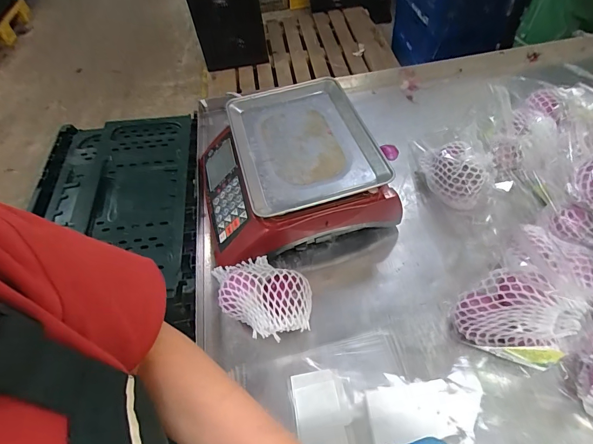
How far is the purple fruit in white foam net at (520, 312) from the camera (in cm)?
52.9
